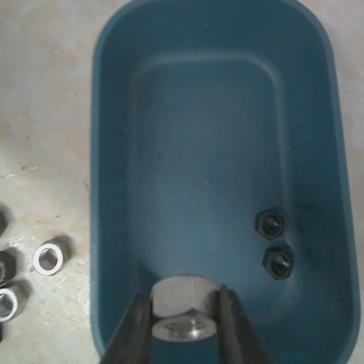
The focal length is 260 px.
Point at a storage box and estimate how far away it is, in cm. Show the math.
Location: (108, 142)
Opposite edges: (91, 177), (347, 177)
Span in the image = 347 - 91 = 256 px
Physical span: about 16.3 cm
Depth = focal length * physical span / span in the image = 260 * 16.3 / 256 = 16.6 cm
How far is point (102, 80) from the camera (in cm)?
17.5
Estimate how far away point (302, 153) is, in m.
0.209
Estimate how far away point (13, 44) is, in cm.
24.7
